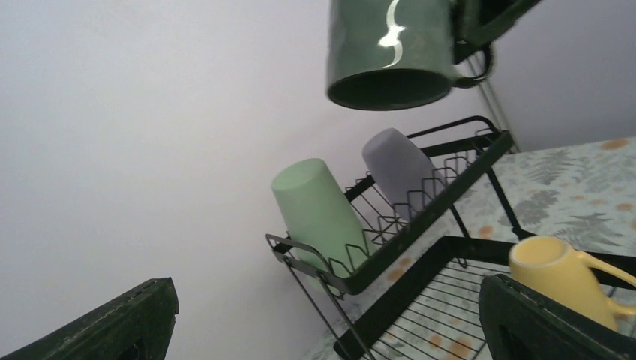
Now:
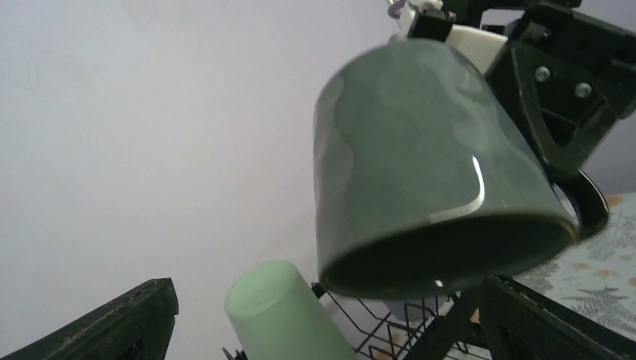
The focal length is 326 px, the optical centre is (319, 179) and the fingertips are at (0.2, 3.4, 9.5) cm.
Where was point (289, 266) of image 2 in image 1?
[320, 162]
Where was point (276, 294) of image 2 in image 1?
[309, 175]
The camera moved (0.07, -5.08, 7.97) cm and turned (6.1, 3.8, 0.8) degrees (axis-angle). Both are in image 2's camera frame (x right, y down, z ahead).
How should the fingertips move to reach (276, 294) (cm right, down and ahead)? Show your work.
In image 1: (309, 175)
Lens distortion: small
With the camera's turn undone = (309, 175) rotated by (-6.1, -3.8, -0.8) degrees = (287, 210)
Parallax in y = 210 - 294 = -84 px
Pixels from centre = 210 - 179 = 31 px
Depth = (focal length · move down - pixels from centre · move ahead) / parallax = (326 · (-5.08) - 31 · 7.97) / (-84) = (-1656.08 - 247.07) / (-84) = -1903.15 / (-84) = 22.7 cm
Right of the camera = (x - centre x) · depth / focal length = (276 - 319) · 22.7 / 326 = -3.0 cm
Down from the camera = (y - centre y) · depth / focal length = (294 - 179) · 22.7 / 326 = 8.0 cm
Offset = (right, down, depth) - fingertips = (-3.0, 8.0, 22.7) - (0.2, 3.4, 9.5) = (-3.2, 4.6, 13.2) cm
Would the fingertips close on that exact spot? no
